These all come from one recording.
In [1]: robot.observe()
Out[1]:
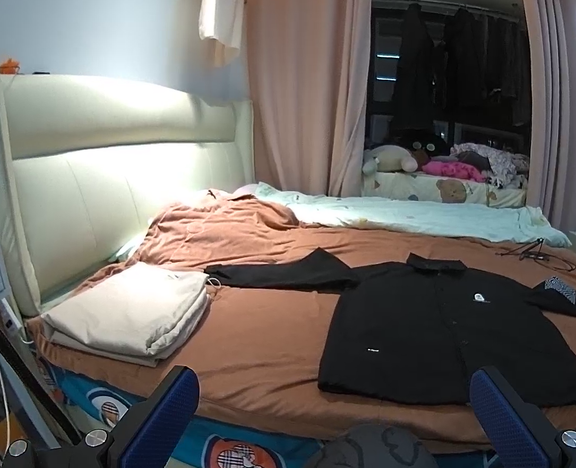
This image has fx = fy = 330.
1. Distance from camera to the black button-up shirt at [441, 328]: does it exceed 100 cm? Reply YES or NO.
NO.
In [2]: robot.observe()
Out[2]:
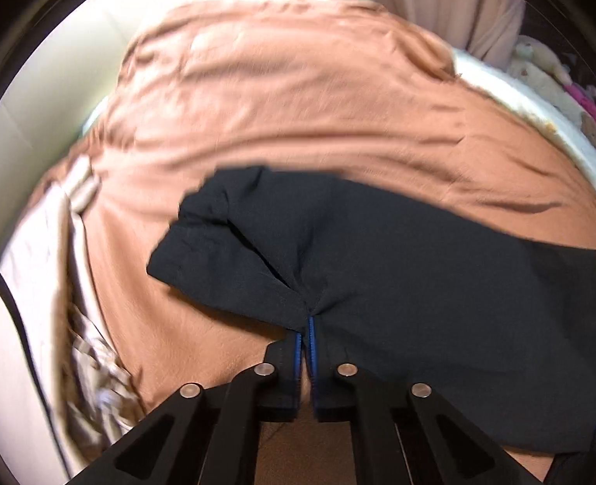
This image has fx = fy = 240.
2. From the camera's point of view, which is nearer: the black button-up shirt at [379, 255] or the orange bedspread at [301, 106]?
The black button-up shirt.
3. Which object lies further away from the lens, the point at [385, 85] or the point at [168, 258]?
The point at [385, 85].
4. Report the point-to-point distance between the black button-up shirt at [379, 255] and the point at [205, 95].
21.8 cm.
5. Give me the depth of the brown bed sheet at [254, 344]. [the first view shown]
51.4 cm.
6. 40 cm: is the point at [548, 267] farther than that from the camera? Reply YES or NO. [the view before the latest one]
YES.
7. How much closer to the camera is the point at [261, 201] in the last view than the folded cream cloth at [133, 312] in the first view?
36.2 cm.
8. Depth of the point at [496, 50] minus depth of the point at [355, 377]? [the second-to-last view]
132.0 cm.
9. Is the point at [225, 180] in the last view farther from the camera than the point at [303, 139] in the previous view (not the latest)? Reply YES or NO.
NO.
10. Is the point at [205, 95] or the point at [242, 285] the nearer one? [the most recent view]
The point at [242, 285].
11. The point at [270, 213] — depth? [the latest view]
14.7 cm.
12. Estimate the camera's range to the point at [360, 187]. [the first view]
198.5 cm.
